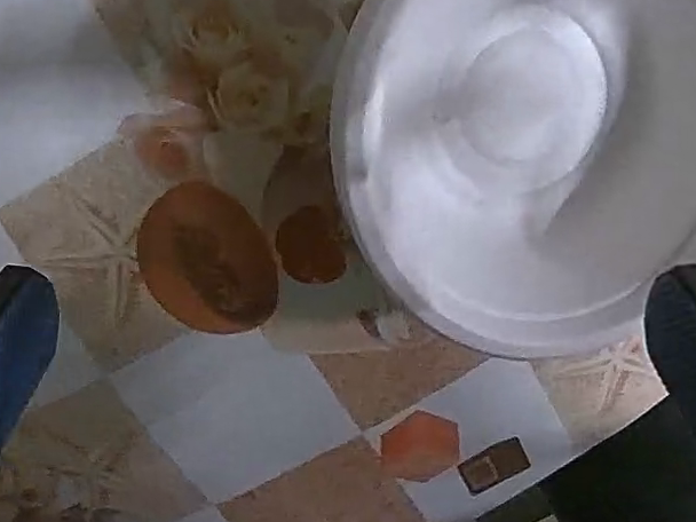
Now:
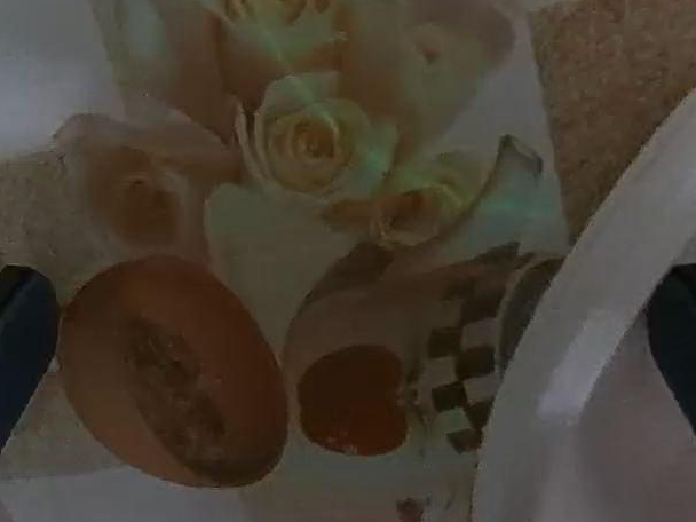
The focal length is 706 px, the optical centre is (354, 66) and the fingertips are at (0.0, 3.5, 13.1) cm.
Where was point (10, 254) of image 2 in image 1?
[101, 206]
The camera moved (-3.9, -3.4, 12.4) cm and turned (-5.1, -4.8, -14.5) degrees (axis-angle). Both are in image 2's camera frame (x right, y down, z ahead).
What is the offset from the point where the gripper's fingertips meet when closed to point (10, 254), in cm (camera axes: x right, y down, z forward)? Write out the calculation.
In image 1: (101, 206)
Lens distortion: too large to triangulate
Depth by eye ≈ 11.4 cm
Right of the camera ≈ -6.2 cm
Down from the camera ≈ 3.4 cm
From the fingertips = (right, down, depth) - fingertips = (-6.2, 3.4, 11.4) - (0.0, 3.5, 13.1) = (-6.2, -0.1, -1.7) cm
Between the fingers? no
